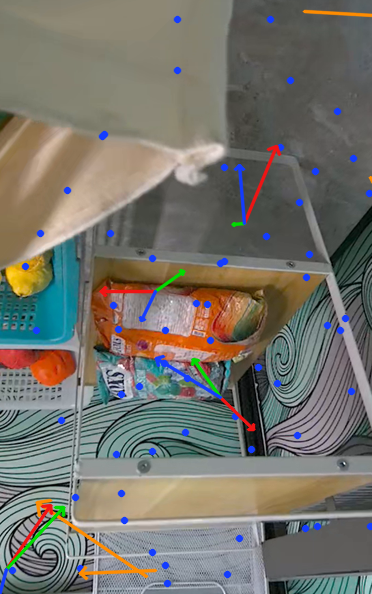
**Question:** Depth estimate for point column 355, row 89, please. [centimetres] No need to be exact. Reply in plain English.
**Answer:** I'd say 44 centimeters.

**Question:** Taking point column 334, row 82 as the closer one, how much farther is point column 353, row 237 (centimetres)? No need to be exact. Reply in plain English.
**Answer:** My estimate is 26 centimeters.

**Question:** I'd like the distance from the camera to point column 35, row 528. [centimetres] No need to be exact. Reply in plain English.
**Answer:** About 84 centimeters.

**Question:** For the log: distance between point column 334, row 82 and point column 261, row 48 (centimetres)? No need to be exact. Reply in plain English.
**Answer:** Straight line: 8 centimeters.

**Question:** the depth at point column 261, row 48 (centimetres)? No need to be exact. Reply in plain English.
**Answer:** 40 centimeters from the camera.

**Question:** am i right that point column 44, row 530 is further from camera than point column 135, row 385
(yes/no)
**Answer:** yes

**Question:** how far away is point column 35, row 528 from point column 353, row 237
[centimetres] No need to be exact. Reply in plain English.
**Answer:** I'd say 72 centimeters.

